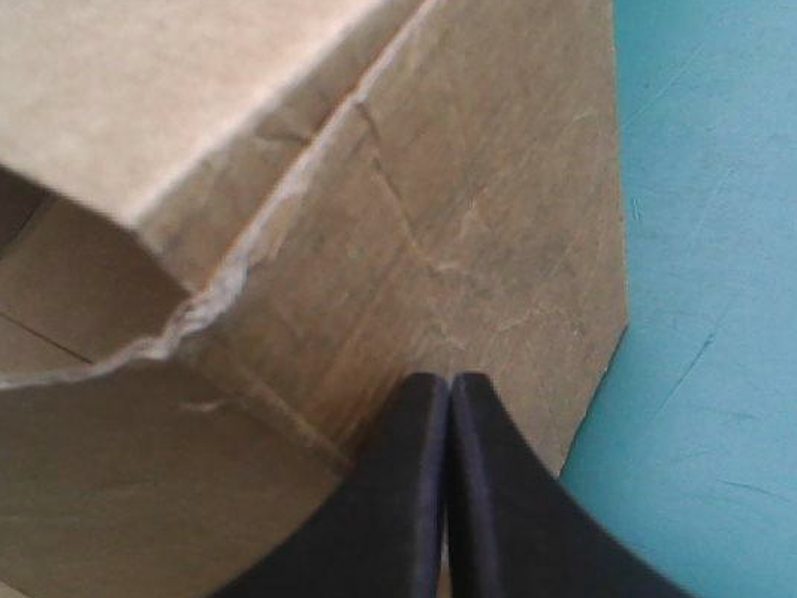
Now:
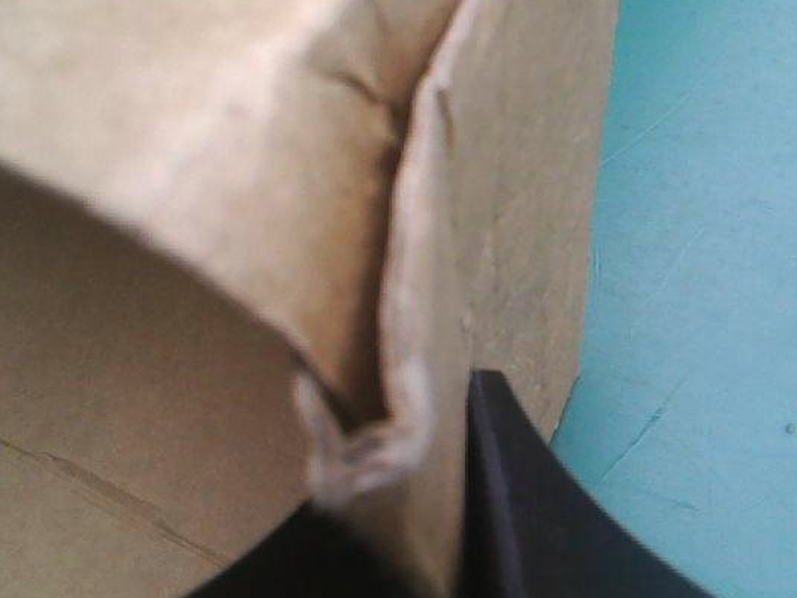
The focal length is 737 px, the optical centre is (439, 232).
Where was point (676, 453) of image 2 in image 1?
[730, 371]
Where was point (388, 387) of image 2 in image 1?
moved
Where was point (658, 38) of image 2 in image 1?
[666, 0]
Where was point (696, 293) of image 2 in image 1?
[730, 227]
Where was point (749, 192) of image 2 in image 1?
[769, 129]
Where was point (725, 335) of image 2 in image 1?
[763, 261]
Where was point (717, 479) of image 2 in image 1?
[770, 389]
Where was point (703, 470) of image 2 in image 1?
[757, 383]
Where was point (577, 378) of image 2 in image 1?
[631, 318]
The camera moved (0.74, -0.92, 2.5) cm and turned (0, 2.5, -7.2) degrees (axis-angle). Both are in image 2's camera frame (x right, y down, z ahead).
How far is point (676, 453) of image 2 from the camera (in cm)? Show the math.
Match in image 1: (730, 371)
Lens distortion: small
With the camera's turn undone = (730, 371) rotated by (0, -2.5, 7.2) degrees = (674, 402)
Disparity in y = 402 - 453 = -51 px
Pixels from centre = 402 - 232 = 170 px
Depth = (focal length × move down - pixels from centre × move ahead) / disparity = (737 × (-0.92) - 170 × 2.5) / (-51) = (-678.04 - 425) / (-51) = -1103.04 / (-51) = 21.6 cm
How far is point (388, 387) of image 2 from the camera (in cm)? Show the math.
Match in image 1: it moved, so can't triangulate
Depth ≈ 7.9 cm
